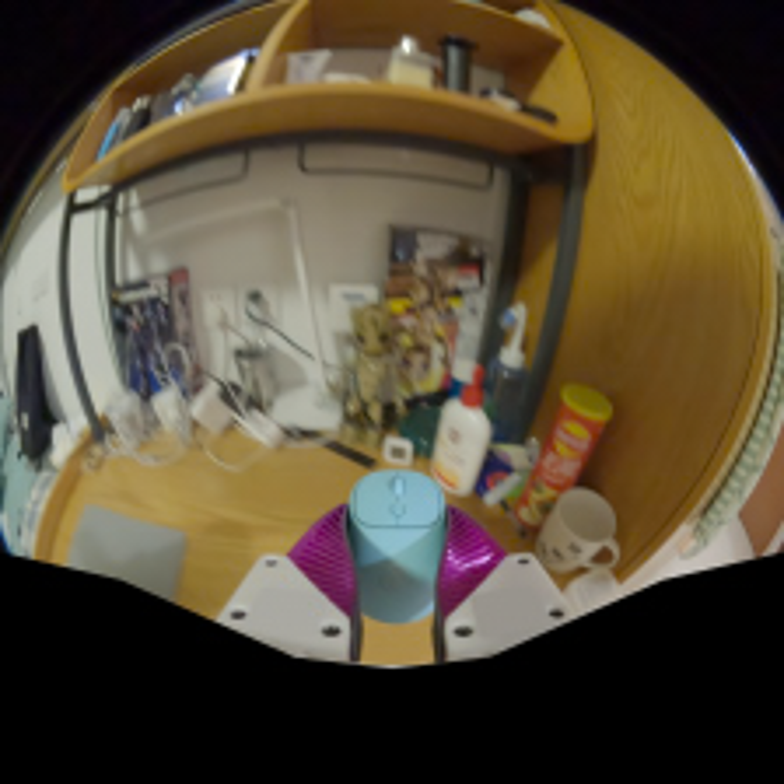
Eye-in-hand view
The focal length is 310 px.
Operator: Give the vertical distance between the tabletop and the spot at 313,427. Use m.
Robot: 0.015 meters.
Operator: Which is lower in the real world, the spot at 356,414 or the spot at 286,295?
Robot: The spot at 356,414.
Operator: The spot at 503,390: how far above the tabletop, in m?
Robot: 0.120 meters.
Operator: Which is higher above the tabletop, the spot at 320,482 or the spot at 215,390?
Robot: The spot at 215,390.
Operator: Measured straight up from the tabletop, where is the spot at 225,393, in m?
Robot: 0.090 meters.
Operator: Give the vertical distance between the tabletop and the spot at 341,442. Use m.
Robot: 0.000 meters.
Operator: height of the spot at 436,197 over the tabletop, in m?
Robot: 0.431 meters.
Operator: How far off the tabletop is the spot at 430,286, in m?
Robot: 0.261 meters.
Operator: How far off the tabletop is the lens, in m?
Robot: 0.357 meters.
